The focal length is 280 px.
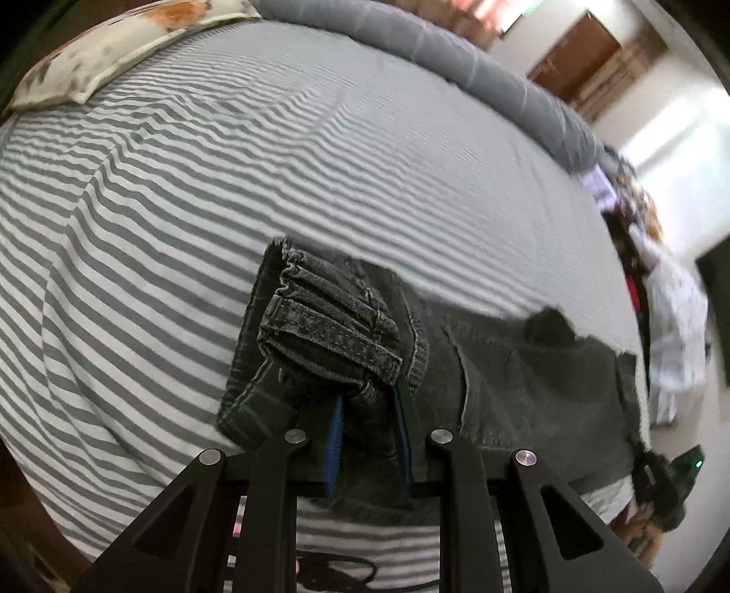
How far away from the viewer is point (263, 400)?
0.449 ft

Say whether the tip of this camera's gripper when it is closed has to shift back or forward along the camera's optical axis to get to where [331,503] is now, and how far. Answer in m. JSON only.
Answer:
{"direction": "forward", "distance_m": 0.022}

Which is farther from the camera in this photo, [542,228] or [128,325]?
[542,228]

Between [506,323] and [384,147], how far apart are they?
0.850 feet

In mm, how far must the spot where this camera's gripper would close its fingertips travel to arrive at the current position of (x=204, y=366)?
110

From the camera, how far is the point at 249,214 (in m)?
0.211

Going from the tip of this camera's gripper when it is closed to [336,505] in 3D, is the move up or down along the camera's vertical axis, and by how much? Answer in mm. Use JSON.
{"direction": "down", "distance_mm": 97}

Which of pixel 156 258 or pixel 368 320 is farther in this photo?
pixel 156 258

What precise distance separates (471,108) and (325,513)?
2.756ft

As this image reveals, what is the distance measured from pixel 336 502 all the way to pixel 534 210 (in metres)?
0.540

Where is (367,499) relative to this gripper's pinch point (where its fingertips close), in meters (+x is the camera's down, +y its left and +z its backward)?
(0.093, -0.001, -0.026)

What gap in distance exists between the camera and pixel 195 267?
0.587ft

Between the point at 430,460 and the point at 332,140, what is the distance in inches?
12.81

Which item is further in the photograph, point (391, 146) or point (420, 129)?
point (420, 129)

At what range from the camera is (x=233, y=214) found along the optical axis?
0.672 ft

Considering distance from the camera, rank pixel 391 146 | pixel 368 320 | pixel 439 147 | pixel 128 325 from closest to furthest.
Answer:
pixel 368 320, pixel 128 325, pixel 391 146, pixel 439 147

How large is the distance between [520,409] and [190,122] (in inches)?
18.30

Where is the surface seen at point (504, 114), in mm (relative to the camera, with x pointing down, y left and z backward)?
(-633, -452, -675)

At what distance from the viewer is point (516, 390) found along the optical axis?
239 millimetres

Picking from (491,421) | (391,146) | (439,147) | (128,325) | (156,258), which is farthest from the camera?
(439,147)

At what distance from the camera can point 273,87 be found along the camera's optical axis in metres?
0.291

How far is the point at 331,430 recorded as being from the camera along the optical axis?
0.082 metres

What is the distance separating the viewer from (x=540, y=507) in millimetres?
44

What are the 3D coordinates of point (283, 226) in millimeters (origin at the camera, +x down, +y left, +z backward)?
(-68, 69, -220)

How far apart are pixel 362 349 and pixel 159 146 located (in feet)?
0.965

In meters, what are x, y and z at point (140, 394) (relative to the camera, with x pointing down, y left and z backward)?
(0.057, 0.149, -0.134)

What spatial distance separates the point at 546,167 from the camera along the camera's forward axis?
0.638 metres
